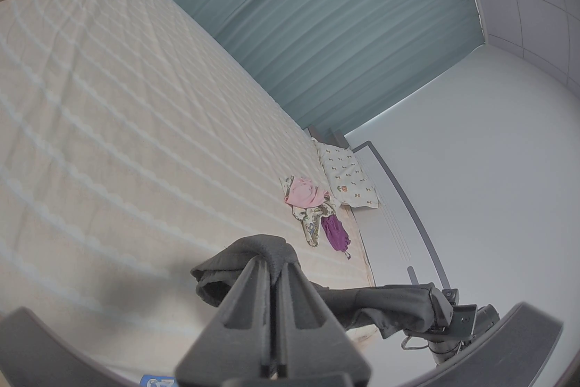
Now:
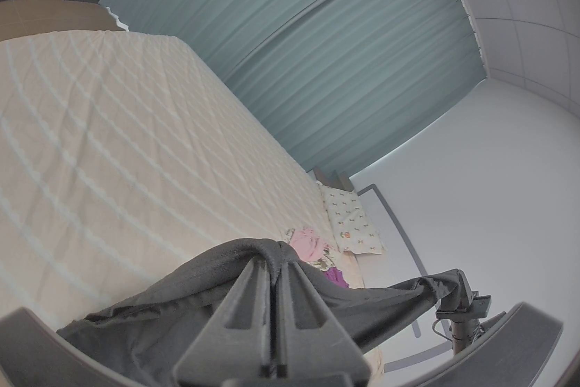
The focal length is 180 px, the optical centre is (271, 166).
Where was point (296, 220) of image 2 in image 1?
[294, 170]
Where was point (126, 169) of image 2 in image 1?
[114, 107]
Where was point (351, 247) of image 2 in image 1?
[348, 201]
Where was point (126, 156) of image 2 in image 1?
[114, 95]
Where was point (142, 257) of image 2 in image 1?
[133, 195]
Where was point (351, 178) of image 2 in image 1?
[346, 135]
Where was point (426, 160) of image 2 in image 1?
[421, 118]
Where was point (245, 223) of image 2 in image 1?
[243, 167]
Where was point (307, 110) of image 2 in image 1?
[300, 65]
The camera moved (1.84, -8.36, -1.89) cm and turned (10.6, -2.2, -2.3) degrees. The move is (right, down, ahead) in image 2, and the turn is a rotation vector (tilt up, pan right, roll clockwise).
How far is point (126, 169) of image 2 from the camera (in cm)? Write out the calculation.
Same point in image 1: (114, 107)
Lens distortion: too large to triangulate
Depth by eye ≈ 33.4 cm
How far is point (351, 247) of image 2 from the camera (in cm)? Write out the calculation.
Same point in image 1: (348, 201)
Lens distortion: too large to triangulate
Depth by eye ≈ 110.6 cm
